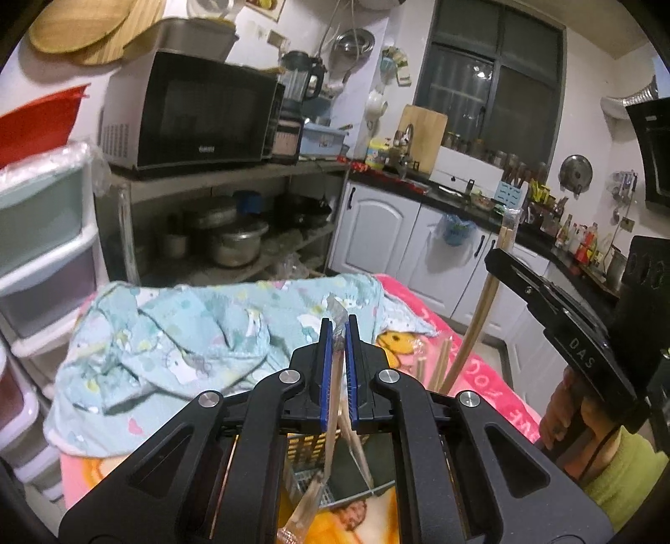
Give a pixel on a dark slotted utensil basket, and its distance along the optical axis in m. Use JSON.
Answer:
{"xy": [318, 452], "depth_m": 0.223}

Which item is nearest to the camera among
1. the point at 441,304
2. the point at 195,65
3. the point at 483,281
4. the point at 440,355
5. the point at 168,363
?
the point at 440,355

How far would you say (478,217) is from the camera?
116.7cm

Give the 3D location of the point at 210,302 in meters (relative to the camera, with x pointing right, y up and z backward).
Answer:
(-0.214, -0.062, -0.404)

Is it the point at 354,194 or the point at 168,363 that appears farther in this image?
the point at 354,194

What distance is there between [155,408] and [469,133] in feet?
7.072

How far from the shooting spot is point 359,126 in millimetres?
1492

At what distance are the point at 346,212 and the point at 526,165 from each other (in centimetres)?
139.9

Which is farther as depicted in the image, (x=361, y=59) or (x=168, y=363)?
(x=361, y=59)

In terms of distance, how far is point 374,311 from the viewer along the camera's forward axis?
1.764ft

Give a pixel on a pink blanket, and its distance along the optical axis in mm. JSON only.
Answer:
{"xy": [473, 368], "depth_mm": 456}

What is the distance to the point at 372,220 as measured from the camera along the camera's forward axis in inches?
55.70

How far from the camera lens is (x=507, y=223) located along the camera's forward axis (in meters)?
0.149

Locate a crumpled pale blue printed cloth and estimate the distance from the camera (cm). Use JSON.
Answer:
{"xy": [201, 339], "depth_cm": 33.6}

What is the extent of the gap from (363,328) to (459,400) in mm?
431

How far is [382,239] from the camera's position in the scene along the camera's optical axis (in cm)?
143.4

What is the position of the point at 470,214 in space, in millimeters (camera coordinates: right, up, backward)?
(696, 266, -1179)

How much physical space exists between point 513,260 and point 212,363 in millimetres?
364

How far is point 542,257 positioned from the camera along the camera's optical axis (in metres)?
1.065

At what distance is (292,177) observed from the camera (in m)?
1.490
